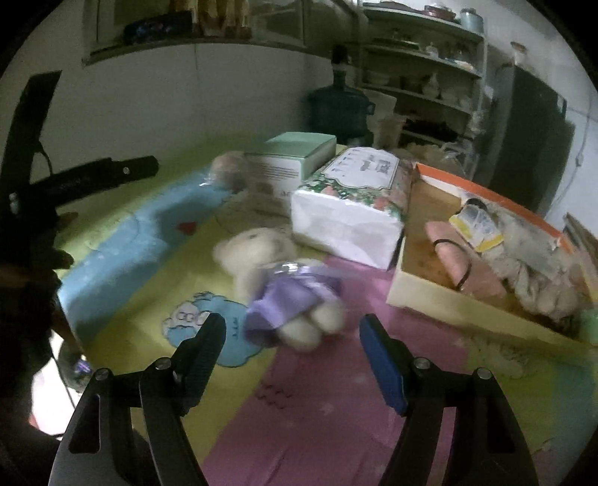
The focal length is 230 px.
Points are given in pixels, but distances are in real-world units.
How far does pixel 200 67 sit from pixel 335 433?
61.9cm

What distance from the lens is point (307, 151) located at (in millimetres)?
188

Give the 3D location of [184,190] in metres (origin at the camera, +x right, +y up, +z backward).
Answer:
(-0.154, 0.090, -0.289)

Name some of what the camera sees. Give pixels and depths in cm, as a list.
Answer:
- purple dress (288, 295): 12.5 cm
- pink cloth (460, 262): 15.0 cm
- cardboard tray (430, 295): 12.4 cm

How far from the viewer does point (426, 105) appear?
4.607 ft

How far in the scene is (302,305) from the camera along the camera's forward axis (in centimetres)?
12.2

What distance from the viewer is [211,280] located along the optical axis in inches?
6.84

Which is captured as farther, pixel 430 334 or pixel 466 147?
pixel 466 147

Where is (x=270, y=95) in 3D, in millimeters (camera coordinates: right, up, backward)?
(-78, 521, -619)

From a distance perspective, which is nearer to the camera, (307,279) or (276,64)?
(307,279)

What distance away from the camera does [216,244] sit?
203 mm

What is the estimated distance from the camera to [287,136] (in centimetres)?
23.3

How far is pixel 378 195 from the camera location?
149mm

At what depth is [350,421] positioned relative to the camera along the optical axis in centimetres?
9.8

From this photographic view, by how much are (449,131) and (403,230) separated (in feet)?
6.37

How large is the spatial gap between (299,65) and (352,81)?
3.066 ft

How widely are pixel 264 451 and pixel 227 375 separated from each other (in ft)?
0.17

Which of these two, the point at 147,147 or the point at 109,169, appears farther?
the point at 147,147
